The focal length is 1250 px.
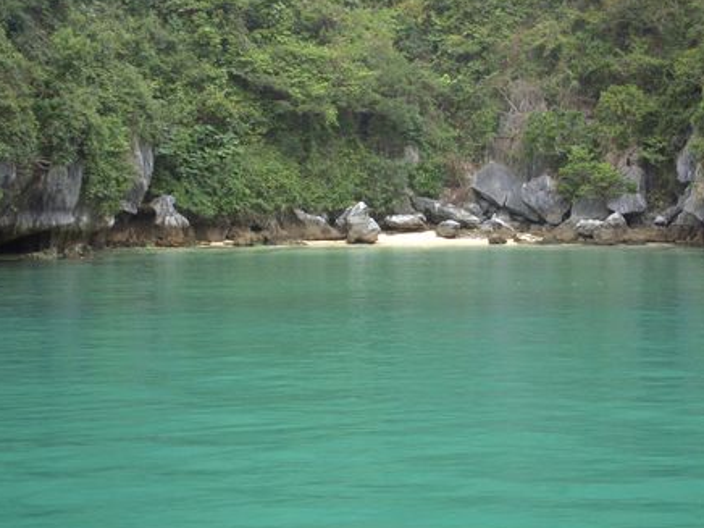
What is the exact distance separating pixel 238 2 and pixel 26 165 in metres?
17.9

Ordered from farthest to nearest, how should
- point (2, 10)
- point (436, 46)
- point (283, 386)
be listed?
point (436, 46) → point (2, 10) → point (283, 386)

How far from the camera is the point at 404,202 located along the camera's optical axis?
51715 mm

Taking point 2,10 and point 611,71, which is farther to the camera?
point 611,71

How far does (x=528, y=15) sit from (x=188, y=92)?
1826cm

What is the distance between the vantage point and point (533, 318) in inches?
735

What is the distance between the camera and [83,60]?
39277mm

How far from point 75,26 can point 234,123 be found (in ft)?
25.7

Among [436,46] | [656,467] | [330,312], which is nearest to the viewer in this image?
[656,467]

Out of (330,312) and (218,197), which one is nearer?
(330,312)

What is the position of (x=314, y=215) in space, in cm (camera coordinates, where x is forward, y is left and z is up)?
(4874, 146, 189)

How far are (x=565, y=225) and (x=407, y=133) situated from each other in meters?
8.47

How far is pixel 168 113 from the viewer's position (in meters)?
44.6

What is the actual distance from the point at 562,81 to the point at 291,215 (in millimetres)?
13511

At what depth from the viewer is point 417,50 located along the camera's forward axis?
56.9m

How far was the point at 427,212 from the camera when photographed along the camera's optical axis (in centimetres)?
5236

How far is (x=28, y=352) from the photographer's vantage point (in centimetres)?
1529

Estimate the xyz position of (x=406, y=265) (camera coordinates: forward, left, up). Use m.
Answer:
(32.23, -1.39, -0.04)

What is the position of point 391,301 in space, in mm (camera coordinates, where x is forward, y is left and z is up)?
(21802, -691, -642)

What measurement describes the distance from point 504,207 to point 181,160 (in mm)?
14805

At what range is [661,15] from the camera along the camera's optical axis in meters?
50.4

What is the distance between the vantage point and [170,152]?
1724 inches

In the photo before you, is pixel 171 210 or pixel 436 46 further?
pixel 436 46
